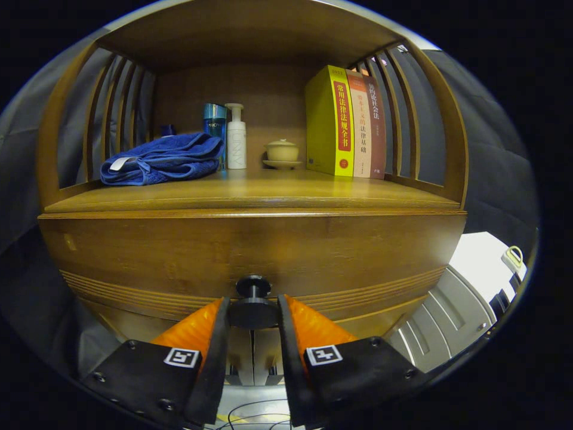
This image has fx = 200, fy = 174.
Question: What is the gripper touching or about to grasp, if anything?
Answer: The gripper's fingers are positioned around a dark round knob on the front of the wooden furniture.

Question: How much farther than the drawer at (x=249, y=251) is the surface at (x=246, y=157) from the camera? No need to be exact. Say it as you would aloud.
Answer: Twenty-nine centimetres.

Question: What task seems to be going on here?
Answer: The gripper seems to be opening or closing a wooden drawer by its knob.

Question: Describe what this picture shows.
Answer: A fisheye view shows a gripper with orange-lined fingers in front of a wooden cabinet, whose shelf holds a folded blue cloth, bottles, a small lidded pot and some thick books.

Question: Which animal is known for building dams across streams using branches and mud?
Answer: The beaver

